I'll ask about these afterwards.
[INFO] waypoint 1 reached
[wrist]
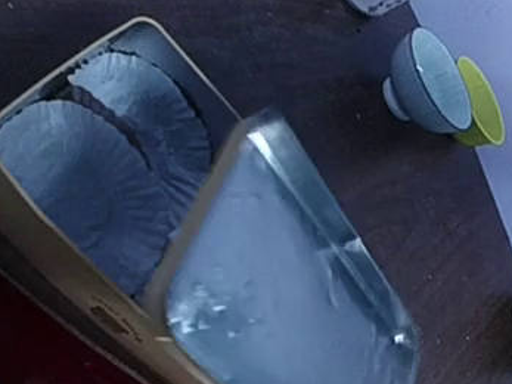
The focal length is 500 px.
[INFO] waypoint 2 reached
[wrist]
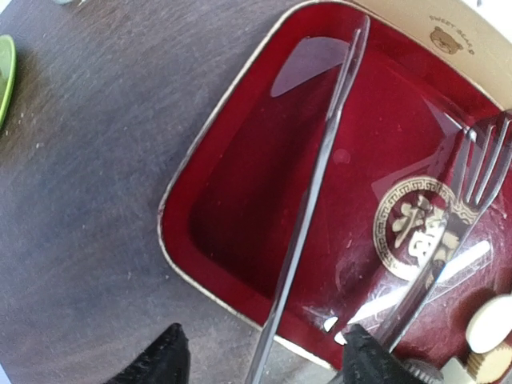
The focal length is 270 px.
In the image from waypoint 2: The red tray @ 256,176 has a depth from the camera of 140 mm.
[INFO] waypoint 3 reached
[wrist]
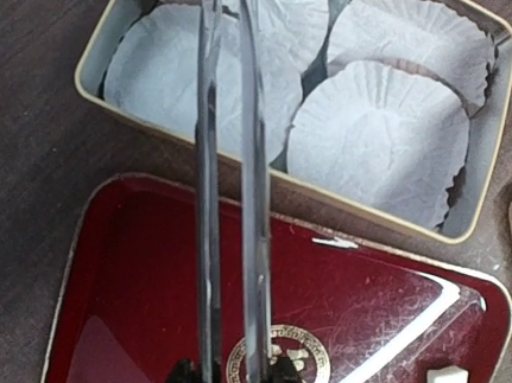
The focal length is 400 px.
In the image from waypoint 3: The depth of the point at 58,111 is 209 mm.
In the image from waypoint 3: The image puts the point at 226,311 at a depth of 200 mm.
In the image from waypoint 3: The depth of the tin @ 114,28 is 176 mm.
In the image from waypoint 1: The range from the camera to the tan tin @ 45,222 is 176 mm.
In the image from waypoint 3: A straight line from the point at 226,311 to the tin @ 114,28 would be 154 mm long.
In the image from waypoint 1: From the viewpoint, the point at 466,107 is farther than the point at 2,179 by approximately 307 mm.
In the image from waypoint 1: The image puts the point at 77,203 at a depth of 226 mm.
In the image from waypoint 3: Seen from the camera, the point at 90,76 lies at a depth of 172 mm.
